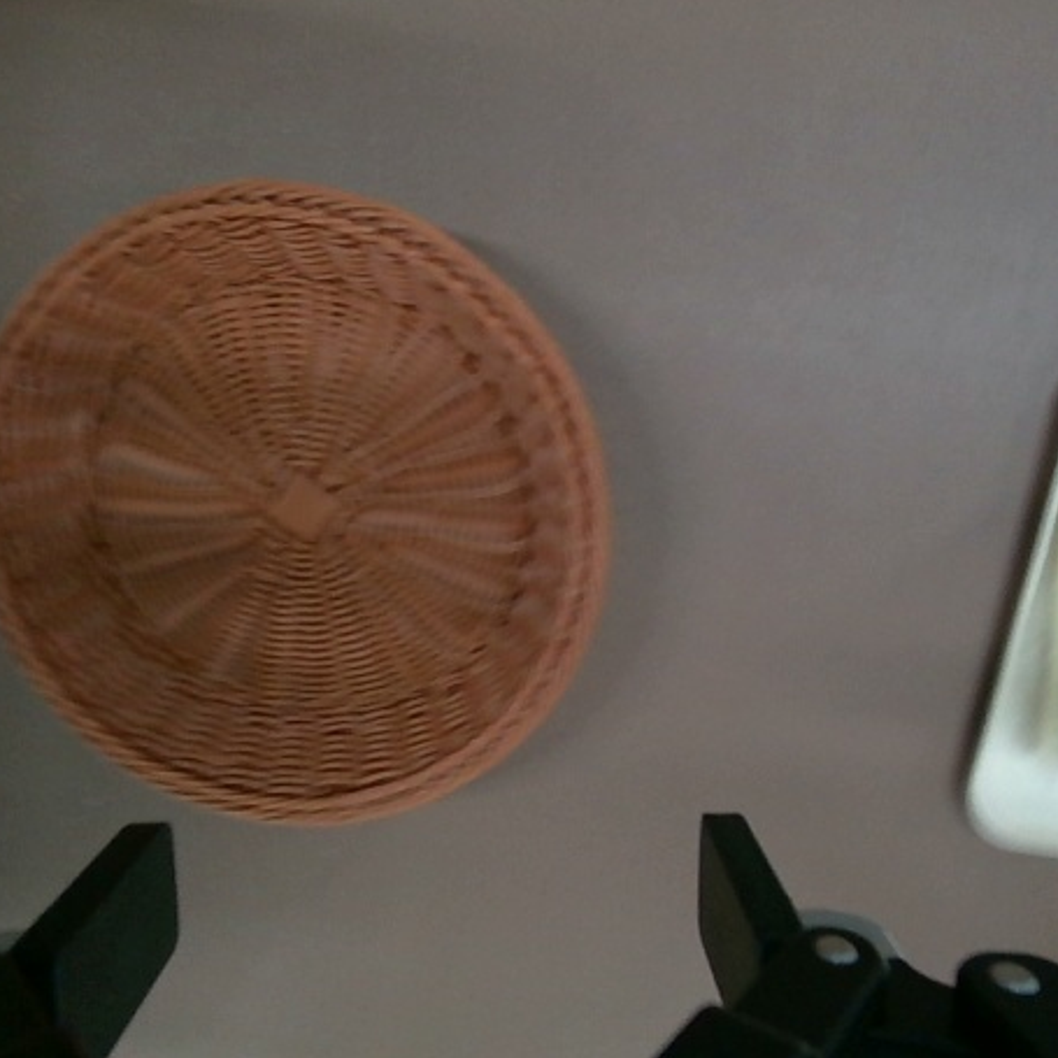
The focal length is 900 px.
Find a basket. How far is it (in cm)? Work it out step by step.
Location: (289, 482)
Endpoints: (286, 184), (286, 819)
Size in pixels = 819 - 184 = 635 px
True size ~ 29.0 cm
Distance from the camera = focal length * true size / size in pixels = 900 * 29.0 / 635 = 41.1 cm
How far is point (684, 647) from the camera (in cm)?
46.8
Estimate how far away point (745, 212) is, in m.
0.42
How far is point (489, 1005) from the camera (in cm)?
51.4
